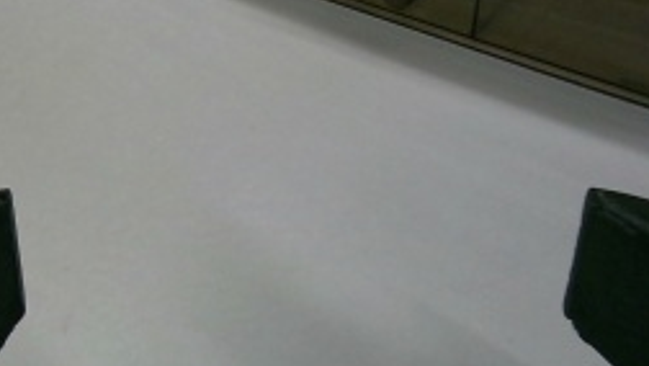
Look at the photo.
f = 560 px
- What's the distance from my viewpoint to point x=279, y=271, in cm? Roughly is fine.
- It's roughly 15 cm from the lens.
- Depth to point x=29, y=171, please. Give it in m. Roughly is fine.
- I'd say 0.18 m.
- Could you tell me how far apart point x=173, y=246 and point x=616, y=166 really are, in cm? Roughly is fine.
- Around 12 cm, point to point.
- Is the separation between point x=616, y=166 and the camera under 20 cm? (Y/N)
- Y
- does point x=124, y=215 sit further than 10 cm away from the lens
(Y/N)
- Y
